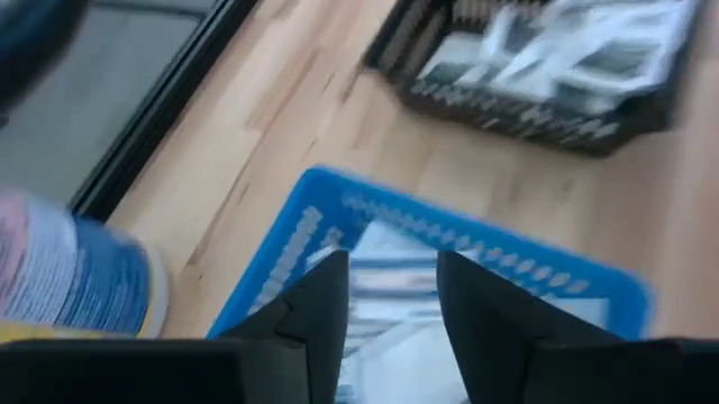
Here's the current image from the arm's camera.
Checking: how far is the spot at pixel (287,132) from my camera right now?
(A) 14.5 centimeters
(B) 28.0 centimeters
(B)
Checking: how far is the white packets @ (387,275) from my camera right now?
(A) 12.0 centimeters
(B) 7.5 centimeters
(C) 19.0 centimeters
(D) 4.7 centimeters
(C)
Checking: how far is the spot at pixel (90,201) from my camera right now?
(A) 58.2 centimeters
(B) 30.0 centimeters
(B)
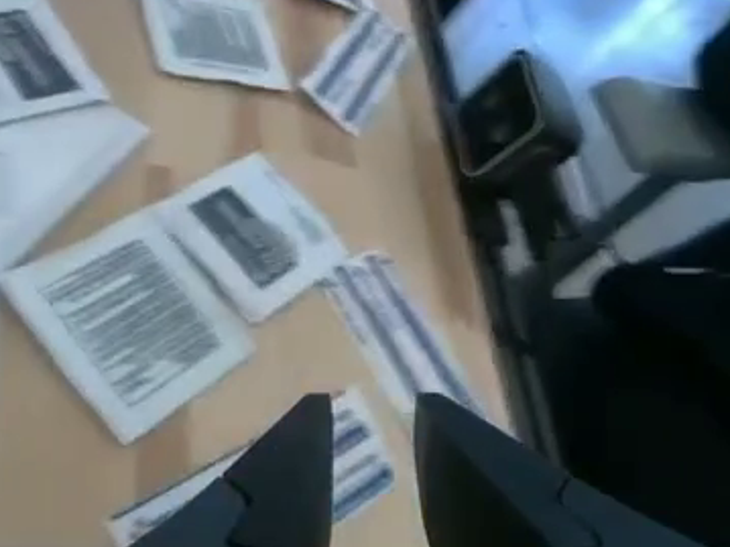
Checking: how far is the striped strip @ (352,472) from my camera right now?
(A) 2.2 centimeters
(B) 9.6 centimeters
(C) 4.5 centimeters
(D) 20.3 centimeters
(D)
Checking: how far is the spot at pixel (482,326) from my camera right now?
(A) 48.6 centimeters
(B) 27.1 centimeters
(B)
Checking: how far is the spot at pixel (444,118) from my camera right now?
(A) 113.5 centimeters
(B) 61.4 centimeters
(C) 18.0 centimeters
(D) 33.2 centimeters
(D)
